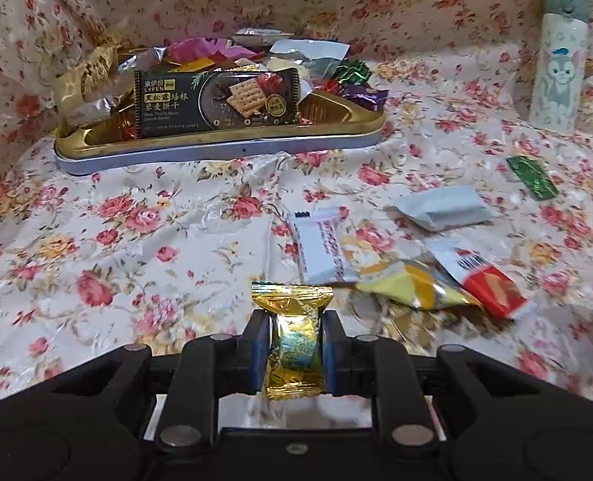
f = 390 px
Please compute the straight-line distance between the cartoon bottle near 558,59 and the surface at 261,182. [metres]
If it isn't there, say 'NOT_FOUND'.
0.384
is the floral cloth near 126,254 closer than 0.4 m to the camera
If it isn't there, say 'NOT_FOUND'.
Yes.
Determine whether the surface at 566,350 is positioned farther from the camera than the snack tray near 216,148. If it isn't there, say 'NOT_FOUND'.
No.
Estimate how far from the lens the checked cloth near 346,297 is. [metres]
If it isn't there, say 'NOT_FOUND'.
NOT_FOUND
